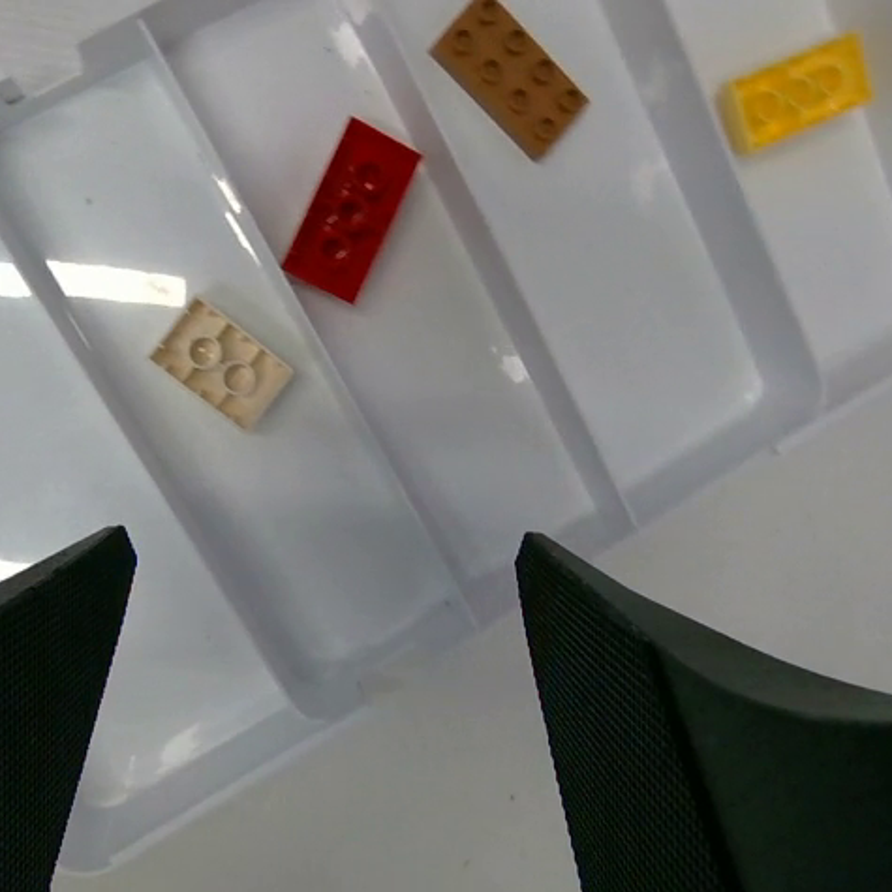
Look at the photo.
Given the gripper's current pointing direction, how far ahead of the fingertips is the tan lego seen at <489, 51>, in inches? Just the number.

9.1

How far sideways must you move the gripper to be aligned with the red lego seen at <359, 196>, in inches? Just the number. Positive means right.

+0.3

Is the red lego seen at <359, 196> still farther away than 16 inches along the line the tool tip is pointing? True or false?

false

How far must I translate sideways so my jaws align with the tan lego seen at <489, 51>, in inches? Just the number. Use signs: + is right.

+2.3

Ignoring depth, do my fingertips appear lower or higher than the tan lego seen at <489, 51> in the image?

lower

